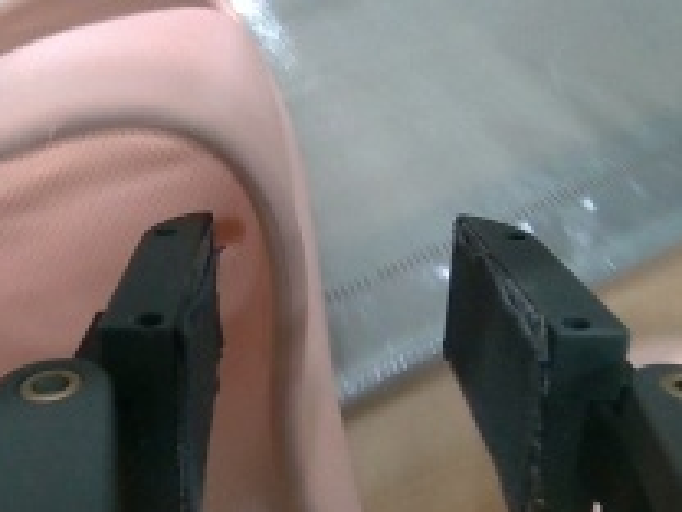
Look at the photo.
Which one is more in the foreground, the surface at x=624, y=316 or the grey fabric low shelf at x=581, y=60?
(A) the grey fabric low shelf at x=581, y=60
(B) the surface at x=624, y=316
(B) the surface at x=624, y=316
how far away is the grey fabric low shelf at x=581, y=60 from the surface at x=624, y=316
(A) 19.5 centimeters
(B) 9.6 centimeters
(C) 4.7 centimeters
(B) 9.6 centimeters
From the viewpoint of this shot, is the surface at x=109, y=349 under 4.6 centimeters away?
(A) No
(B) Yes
(A) No
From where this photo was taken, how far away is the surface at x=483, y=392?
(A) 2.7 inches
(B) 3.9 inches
(B) 3.9 inches
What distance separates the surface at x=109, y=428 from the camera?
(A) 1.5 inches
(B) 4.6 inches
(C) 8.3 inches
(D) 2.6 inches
(D) 2.6 inches
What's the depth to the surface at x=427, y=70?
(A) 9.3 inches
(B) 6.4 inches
(A) 9.3 inches
